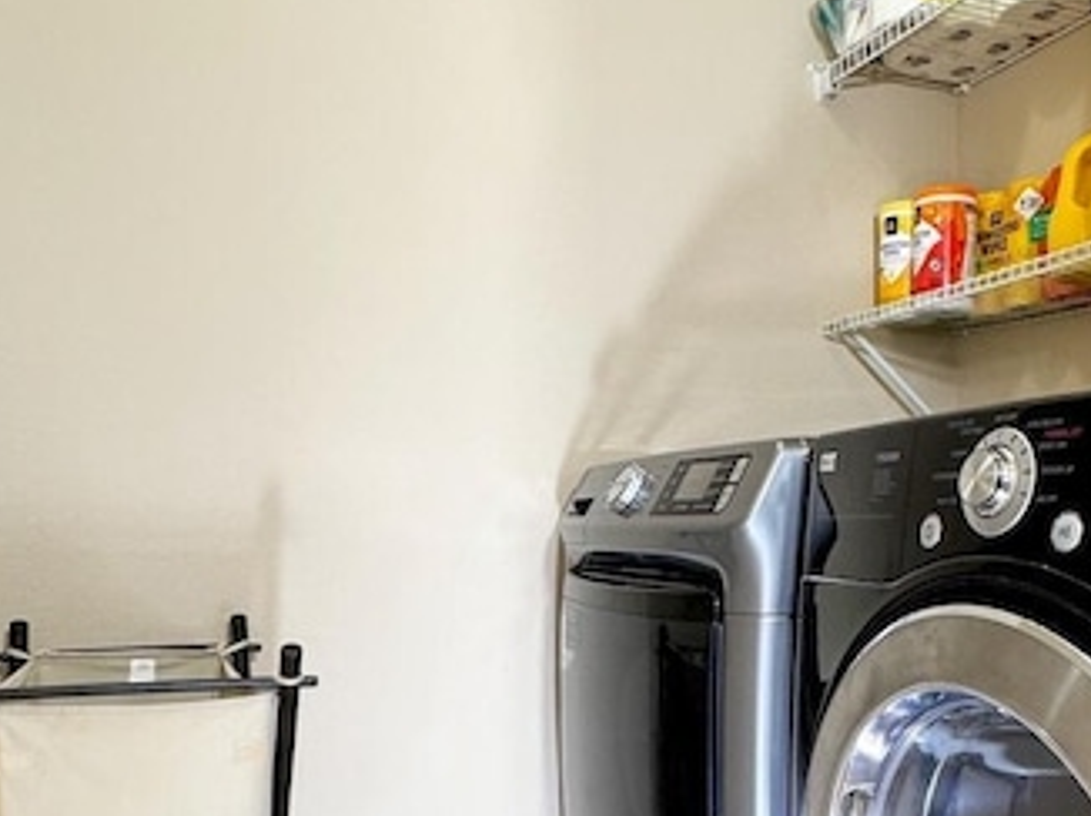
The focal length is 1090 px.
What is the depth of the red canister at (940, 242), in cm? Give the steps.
Edge pixels: (946, 187), (941, 296)
Physical size ≈ 18.7 cm
Size in the image = √((946 − 941)² + (296 − 187)²) = 109 px
Depth = focal length × physical size ÷ size in the image = 1090 × 18.7 ÷ 109 = 187.0 cm
